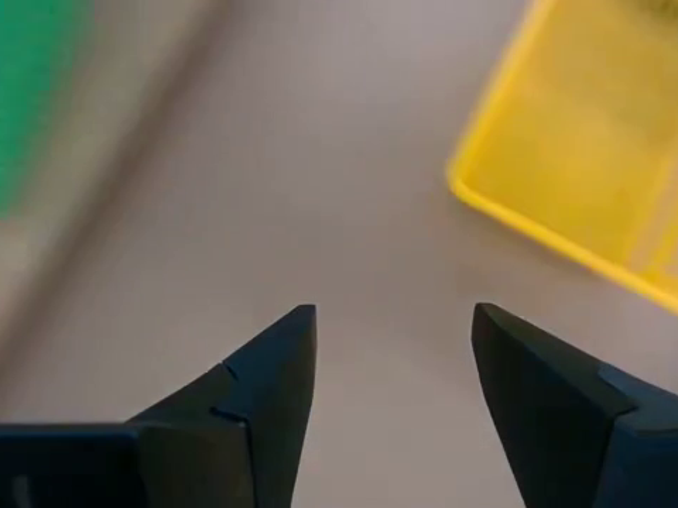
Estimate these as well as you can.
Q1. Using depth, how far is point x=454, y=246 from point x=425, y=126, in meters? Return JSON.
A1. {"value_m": 0.065}

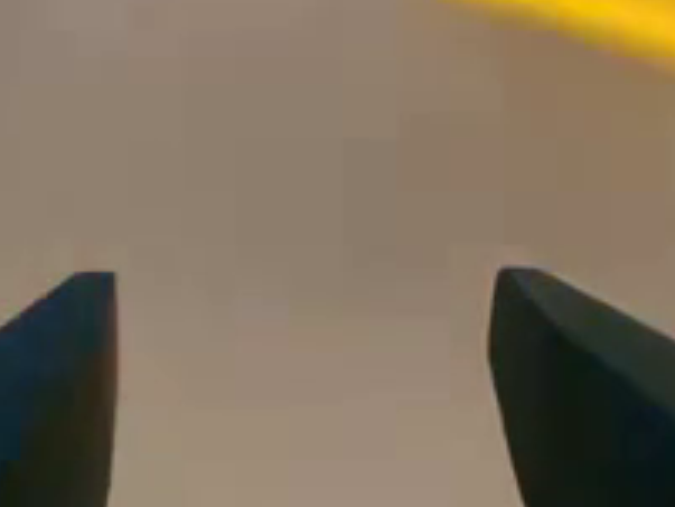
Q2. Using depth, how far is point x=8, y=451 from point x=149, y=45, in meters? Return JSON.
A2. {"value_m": 0.177}

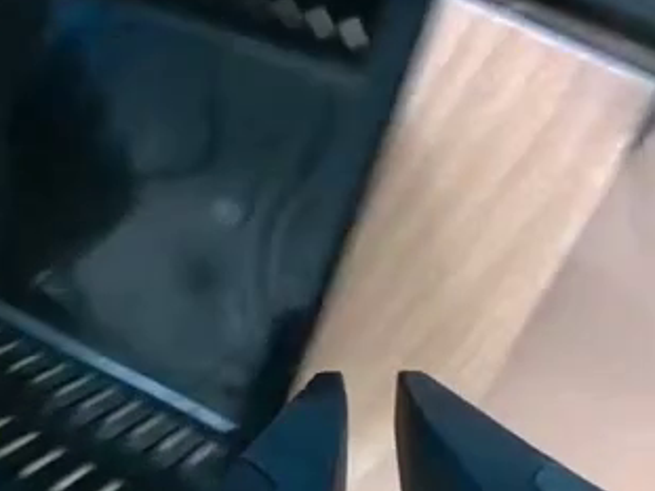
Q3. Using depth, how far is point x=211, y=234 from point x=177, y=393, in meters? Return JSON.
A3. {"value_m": 0.046}

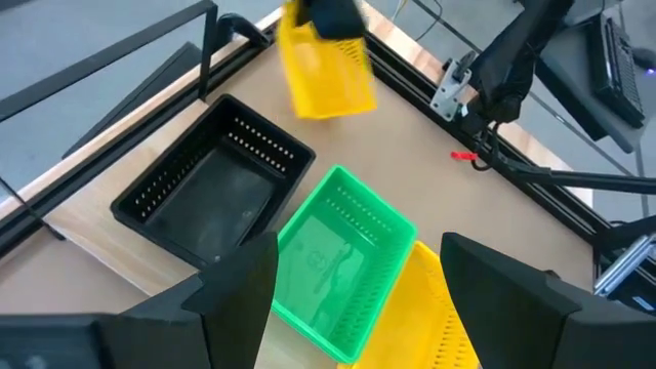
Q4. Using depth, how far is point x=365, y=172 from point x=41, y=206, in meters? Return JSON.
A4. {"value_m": 0.381}

